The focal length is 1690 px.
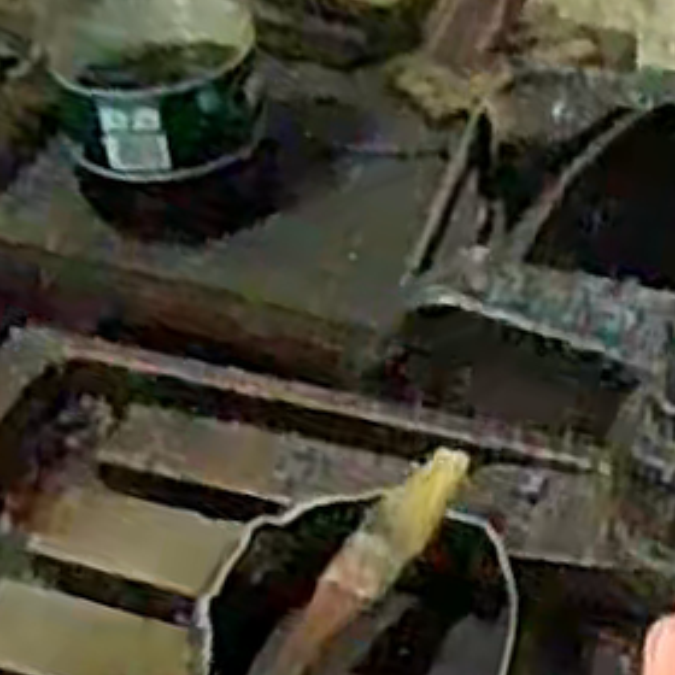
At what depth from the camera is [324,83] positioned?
1612 millimetres

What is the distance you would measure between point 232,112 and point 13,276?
252 mm

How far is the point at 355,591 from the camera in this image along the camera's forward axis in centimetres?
51.1

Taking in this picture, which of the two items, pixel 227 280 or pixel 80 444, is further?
pixel 227 280

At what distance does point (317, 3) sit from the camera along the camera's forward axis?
5.180ft

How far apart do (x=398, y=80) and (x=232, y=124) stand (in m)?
0.205

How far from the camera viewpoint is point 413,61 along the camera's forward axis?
1.665 meters

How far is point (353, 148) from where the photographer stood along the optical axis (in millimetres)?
1651

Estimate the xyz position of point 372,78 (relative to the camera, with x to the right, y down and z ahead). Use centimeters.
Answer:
(3.5, -25.0, 164.1)

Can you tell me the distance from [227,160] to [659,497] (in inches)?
42.39

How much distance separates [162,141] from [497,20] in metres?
0.399

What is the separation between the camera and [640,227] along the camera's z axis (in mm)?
765

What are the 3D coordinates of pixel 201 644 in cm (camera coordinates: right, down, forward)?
(-4.1, 9.4, 51.7)

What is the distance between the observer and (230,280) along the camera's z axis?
1582 millimetres

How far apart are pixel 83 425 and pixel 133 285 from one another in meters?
0.773

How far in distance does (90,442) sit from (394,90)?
39.03 inches

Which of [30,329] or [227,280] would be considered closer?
[30,329]

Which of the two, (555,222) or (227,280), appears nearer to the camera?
(555,222)

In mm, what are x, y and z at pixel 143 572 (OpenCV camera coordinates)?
(-79, 97, 703)

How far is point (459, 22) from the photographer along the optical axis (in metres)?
1.666

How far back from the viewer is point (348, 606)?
51.1 centimetres
